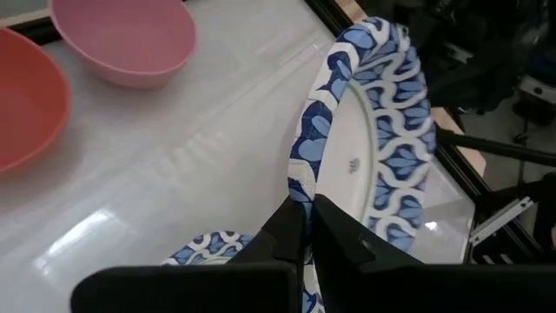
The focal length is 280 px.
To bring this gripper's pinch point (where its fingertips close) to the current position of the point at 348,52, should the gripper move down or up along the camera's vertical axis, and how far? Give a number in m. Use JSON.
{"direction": "up", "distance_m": 0.060}

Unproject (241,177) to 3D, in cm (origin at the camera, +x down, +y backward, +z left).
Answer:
(2.6, -40.4, 5.6)

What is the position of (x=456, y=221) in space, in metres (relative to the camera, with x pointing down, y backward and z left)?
(0.142, -0.645, -0.406)

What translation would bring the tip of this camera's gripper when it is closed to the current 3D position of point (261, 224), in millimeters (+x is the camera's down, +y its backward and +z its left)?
(71, -280, 38)

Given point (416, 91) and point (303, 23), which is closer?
point (416, 91)

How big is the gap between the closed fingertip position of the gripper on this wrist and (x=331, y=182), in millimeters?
51

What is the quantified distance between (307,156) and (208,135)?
1.089 feet

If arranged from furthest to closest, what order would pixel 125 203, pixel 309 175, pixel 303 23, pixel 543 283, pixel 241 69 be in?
pixel 303 23 > pixel 241 69 > pixel 125 203 > pixel 309 175 > pixel 543 283

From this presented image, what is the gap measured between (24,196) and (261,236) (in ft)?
1.015

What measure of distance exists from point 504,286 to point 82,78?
429 mm

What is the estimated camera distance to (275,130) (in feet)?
1.542

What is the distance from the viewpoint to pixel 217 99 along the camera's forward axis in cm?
43.5

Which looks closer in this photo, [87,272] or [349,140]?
[349,140]

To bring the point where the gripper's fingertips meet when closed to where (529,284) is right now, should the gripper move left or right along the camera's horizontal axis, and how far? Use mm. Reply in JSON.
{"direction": "right", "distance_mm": 21}

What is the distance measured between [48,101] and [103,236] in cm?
14.6

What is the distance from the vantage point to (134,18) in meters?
0.385

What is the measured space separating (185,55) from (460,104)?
1.061 feet

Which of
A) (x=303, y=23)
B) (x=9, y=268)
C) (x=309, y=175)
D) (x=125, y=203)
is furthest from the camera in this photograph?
(x=303, y=23)

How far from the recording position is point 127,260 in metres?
0.289

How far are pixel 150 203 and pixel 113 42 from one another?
224 millimetres

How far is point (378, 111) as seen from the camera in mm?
169

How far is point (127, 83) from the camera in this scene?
330 millimetres

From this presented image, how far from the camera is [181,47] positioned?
0.379 meters

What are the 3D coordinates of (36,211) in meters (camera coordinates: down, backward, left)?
(0.050, -0.266, 0.233)

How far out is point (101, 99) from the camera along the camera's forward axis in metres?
0.345

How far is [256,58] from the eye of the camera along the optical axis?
1.684ft

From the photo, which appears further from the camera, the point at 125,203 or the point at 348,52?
the point at 125,203
